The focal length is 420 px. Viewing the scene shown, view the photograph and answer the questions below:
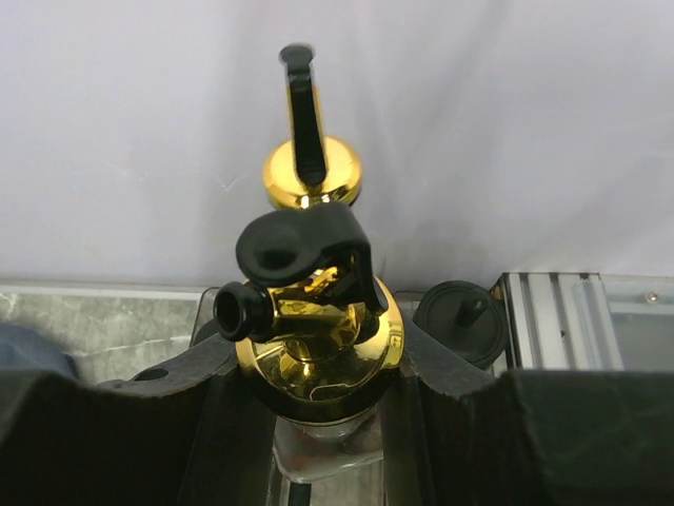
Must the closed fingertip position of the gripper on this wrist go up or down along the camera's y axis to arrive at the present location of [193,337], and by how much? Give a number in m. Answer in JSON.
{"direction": "down", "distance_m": 0.046}

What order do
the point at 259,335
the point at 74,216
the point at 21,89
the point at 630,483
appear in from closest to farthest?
the point at 630,483, the point at 259,335, the point at 21,89, the point at 74,216

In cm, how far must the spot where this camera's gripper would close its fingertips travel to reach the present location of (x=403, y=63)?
13.9

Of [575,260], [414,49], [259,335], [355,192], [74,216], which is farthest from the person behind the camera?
[575,260]

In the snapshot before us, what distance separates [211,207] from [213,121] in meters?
0.090

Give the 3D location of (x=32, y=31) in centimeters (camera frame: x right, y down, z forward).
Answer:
(-15.7, -11.0, 20.6)

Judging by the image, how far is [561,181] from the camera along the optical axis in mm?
292

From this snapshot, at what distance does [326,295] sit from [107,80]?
21.8 centimetres

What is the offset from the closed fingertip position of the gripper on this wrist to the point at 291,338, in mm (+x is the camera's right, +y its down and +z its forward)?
(-6, 1, -60)

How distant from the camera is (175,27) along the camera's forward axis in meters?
0.202

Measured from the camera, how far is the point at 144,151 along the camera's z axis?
276mm

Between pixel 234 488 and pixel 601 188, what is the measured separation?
0.312 meters

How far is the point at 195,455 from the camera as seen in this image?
6.2 cm

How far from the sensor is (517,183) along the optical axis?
0.968ft

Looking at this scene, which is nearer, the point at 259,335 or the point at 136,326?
the point at 259,335

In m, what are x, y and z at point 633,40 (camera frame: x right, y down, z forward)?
(0.142, -0.103, 0.201)

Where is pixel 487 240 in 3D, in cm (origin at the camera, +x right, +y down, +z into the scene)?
(12.4, -0.9, 36.1)

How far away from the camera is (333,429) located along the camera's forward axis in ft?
0.352

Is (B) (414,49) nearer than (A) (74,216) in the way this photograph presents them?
Yes

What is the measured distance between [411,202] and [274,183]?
0.193 meters

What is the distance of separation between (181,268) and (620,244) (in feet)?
1.342

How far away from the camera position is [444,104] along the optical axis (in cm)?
23.7

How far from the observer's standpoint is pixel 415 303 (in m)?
0.406

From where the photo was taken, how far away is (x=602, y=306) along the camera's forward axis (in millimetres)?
390

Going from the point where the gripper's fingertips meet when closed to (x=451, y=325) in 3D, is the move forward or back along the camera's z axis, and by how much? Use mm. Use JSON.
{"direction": "forward", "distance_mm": 120}

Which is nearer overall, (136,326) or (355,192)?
(355,192)

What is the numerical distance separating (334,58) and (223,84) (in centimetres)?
6.4
